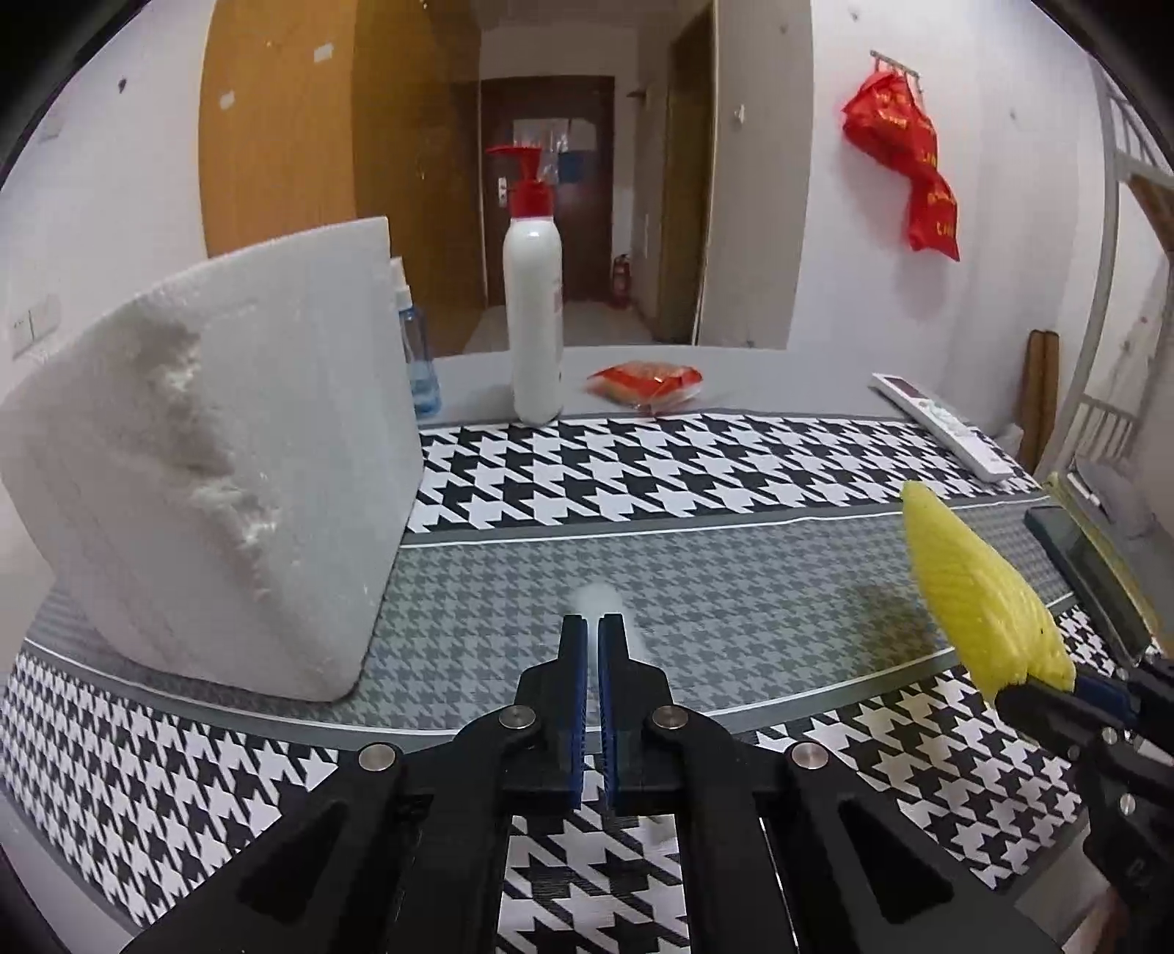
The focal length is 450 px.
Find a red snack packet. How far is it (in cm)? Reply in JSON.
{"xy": [650, 385], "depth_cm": 32.6}
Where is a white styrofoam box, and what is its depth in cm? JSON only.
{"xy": [213, 465], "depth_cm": 8.3}
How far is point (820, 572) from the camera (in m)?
0.208
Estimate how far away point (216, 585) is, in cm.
10.2
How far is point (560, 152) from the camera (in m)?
2.677
